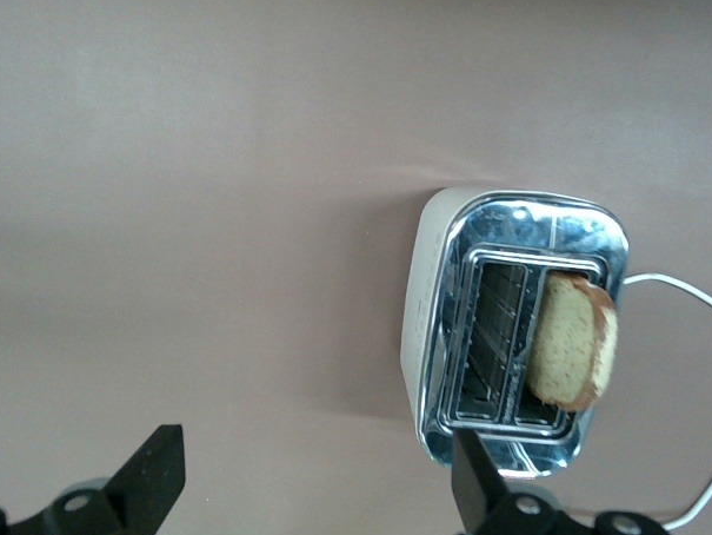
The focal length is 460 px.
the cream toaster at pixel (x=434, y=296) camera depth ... 378 mm
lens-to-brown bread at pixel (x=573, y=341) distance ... 350 mm
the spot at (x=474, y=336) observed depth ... 478 mm
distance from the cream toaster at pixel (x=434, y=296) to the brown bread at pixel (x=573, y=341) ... 111 mm
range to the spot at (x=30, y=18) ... 494 mm
